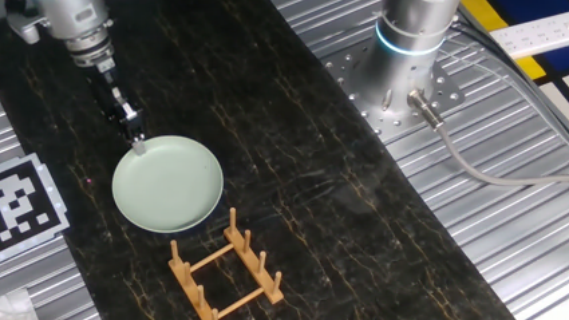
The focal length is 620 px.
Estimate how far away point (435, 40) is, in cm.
105.8
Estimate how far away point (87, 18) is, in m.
0.927
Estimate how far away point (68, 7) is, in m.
0.907
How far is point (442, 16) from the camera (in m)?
1.003
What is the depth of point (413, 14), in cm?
99.9
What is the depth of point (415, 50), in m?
1.067
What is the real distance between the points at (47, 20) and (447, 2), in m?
0.620
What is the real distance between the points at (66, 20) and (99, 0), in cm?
6.1
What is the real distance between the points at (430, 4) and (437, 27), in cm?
5.9
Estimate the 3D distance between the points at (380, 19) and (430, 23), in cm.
9.6
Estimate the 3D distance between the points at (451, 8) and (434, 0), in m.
0.048
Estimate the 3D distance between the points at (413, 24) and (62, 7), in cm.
55.6
